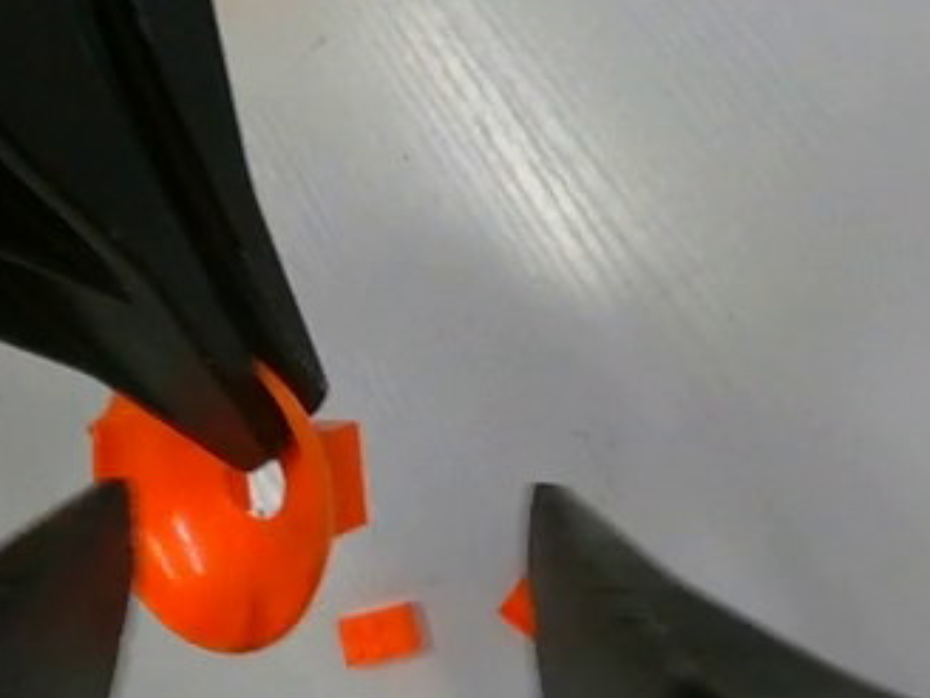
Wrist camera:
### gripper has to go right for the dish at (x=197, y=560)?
no

